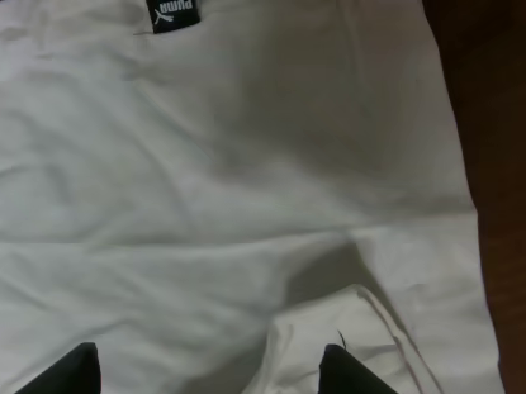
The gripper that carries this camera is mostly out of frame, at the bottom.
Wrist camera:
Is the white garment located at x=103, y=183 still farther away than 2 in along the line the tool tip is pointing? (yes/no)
Yes.
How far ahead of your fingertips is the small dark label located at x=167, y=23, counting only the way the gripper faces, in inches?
That'd be 3.7 in.
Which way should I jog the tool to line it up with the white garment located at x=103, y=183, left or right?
That's left.
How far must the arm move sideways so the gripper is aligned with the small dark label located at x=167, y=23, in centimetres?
1.6 cm left.
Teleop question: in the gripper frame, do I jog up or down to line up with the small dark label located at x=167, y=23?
You'd move up.
